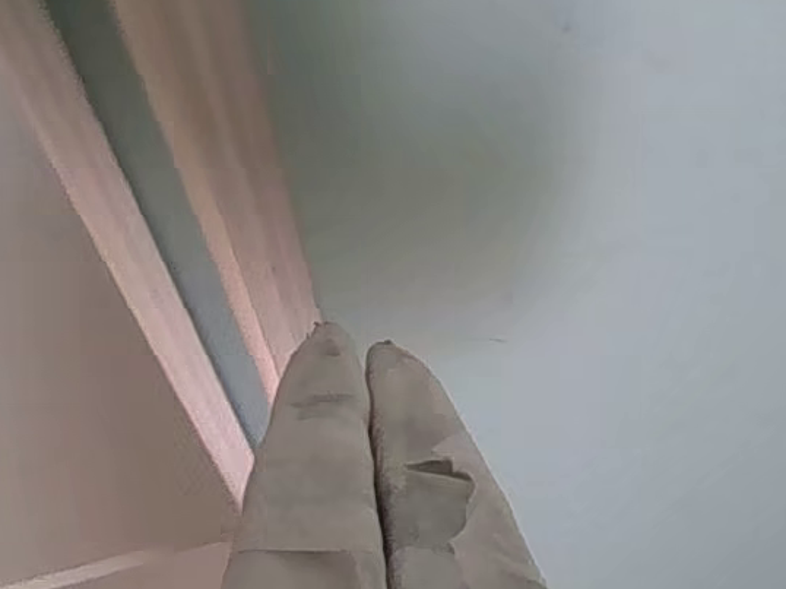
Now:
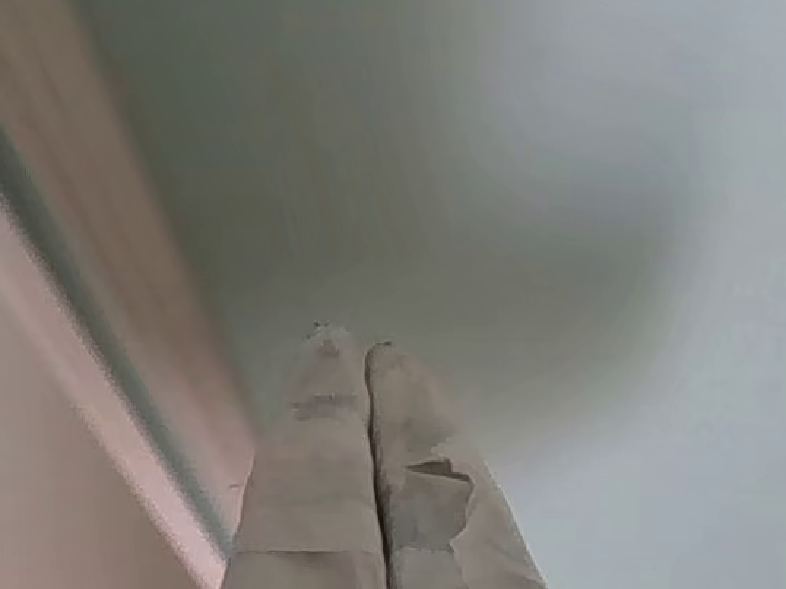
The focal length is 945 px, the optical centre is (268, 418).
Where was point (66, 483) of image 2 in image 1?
[76, 418]
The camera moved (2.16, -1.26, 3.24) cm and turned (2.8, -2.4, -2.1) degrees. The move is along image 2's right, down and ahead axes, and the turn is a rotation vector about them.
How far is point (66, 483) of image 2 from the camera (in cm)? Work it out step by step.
Match in image 1: (76, 418)
Lens distortion: small
Corrected for the turn = (76, 418) rotated by (-2.8, 2.4, 2.1) degrees = (116, 458)
Disparity in x = 116 - 66 = 50 px
Pixels from centre = 116 - 268 = -152 px
Depth = (focal length * move right - pixels from centre * move ahead) / disparity = (945 * 2.16 - (-152) * 3.24) / 50 = (2041.2 - (-492.48)) / 50 = 2533.68 / 50 = 50.7 cm
